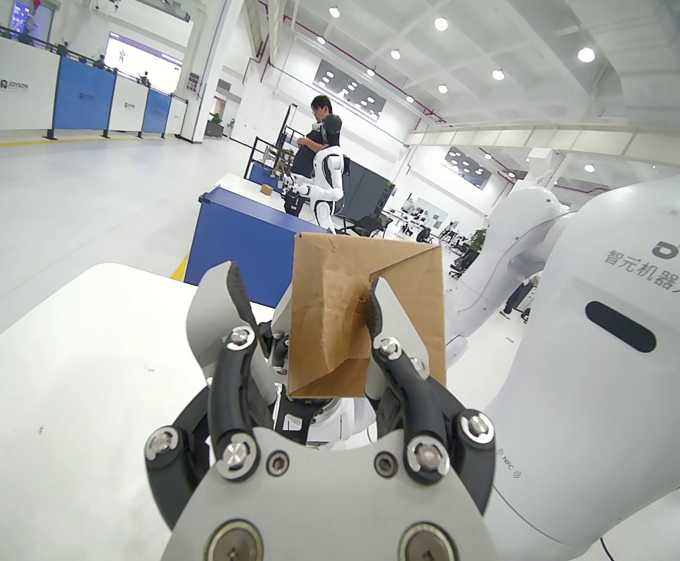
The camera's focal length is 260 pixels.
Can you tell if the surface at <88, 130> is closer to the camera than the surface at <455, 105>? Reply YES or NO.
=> YES
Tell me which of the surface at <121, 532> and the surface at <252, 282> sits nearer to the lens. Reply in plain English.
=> The surface at <121, 532>.
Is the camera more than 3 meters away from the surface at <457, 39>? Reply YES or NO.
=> YES
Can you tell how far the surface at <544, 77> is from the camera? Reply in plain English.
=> Roughly 4.32 meters from the viewpoint.
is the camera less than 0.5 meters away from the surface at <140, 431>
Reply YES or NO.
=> YES
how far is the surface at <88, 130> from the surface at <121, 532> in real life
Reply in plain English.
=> Around 5.87 meters, point to point.
